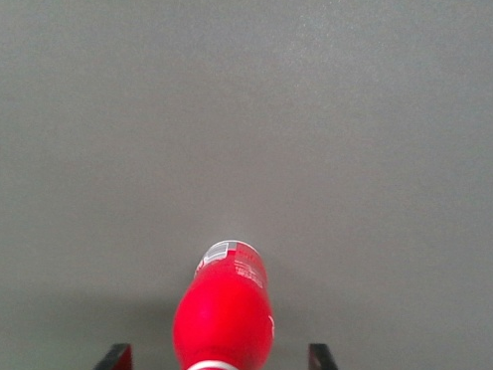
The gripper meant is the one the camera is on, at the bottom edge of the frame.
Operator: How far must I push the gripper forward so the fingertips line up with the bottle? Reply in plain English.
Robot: Approximately 1.2 centimetres.
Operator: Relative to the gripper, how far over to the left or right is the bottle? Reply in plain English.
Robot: Roughly 0.4 centimetres right for the bottle.
